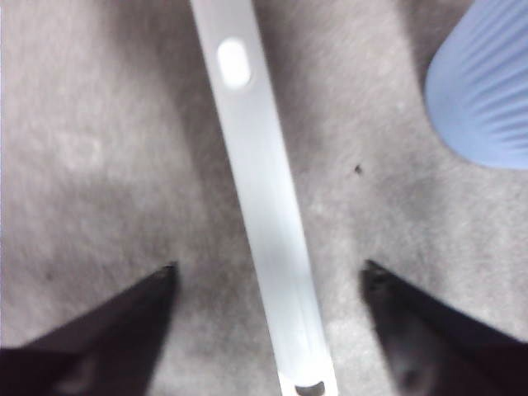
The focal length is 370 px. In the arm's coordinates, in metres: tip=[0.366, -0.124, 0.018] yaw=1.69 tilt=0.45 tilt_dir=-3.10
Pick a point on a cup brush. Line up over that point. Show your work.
Cup brush: at (256, 190)
Where the gripper would land: (269, 274)
Error right in the picture: about -0.005 m
Error up in the picture: about 0.029 m
Picture right, in the arm's axes = (cos(yaw), sin(yaw)) = (cos(1.69), sin(1.69)) = (-0.119, 0.993)
Picture up, in the arm's axes = (-sin(yaw), cos(yaw)) = (-0.993, -0.119)
Move = error right * picture right + error up * picture up = -0.005 * (-0.119, 0.993) + 0.029 * (-0.993, -0.119) = (-0.028, -0.008) m
New position = tip + move = (0.366, -0.124) + (-0.028, -0.008) = (0.338, -0.132) m
Distance to move = sqrt((-0.028)^2 + (-0.008)^2) = 0.029 m
Already lined up (within 0.02 m)? 0.029 >= 0.02, so no
